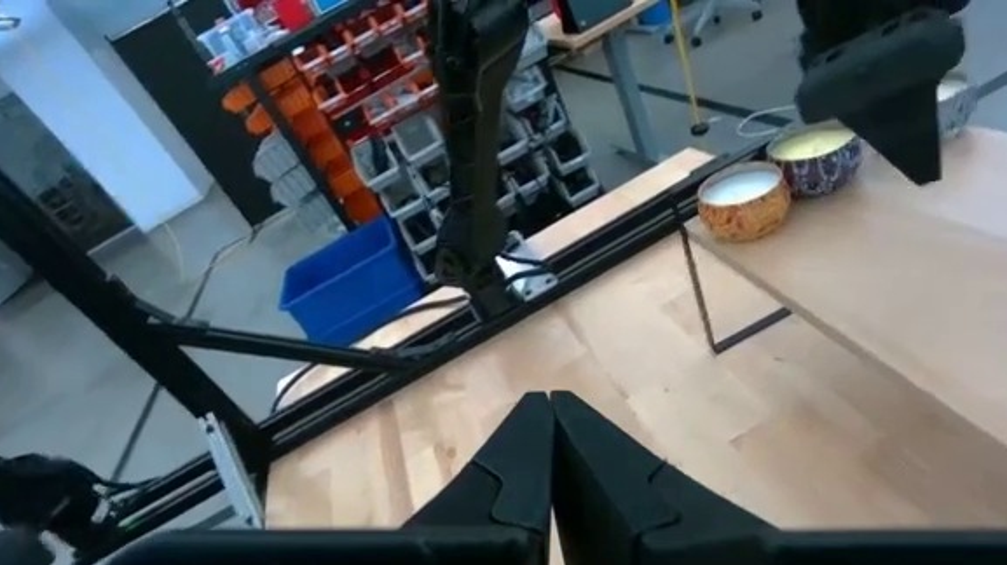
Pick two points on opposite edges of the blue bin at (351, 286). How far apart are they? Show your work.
True size: about 49.8 cm
Edges: (295, 319), (404, 257)
Size in the image = sqrt((404 - 295)^2 + (319 - 257)^2) = 125 px
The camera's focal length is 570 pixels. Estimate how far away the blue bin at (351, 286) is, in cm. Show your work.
Distance from the camera = focal length * true size / size in the image = 570 * 49.8 / 125 = 227.1 cm
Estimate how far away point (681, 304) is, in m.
0.620
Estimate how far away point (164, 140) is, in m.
4.409
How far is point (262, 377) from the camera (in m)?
2.603
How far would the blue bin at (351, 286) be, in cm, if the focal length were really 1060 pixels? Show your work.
Distance from the camera = focal length * true size / size in the image = 1060 * 49.8 / 125 = 422.3 cm
